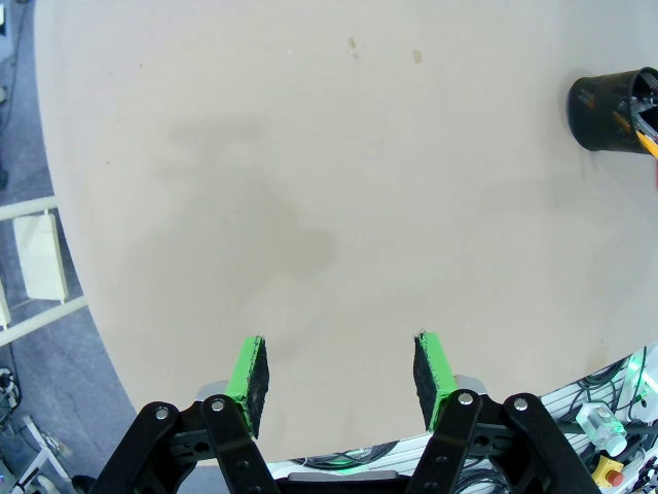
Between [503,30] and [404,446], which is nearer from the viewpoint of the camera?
[503,30]

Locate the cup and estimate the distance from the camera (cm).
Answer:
(614, 111), 23.6 cm

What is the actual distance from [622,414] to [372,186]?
826mm

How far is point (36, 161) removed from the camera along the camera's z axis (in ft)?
3.79

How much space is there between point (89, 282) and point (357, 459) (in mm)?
494

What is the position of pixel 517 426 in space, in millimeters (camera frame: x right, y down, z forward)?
(54, 50, 89)

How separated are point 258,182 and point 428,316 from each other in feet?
0.68

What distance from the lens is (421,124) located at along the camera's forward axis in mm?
307

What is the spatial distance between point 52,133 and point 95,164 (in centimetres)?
6.6

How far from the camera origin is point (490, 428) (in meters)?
0.09

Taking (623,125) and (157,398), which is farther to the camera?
(157,398)

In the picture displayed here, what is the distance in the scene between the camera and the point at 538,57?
29.1 centimetres

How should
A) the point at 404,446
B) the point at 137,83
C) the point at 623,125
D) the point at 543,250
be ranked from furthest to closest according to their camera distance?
the point at 404,446
the point at 543,250
the point at 137,83
the point at 623,125

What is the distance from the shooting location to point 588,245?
0.35 m

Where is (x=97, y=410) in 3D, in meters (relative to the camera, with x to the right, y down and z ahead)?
(-1.109, 0.756, 1.434)

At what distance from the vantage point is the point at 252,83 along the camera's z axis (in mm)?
290

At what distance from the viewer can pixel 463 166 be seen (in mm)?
318

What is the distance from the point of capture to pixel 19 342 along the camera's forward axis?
1331 mm
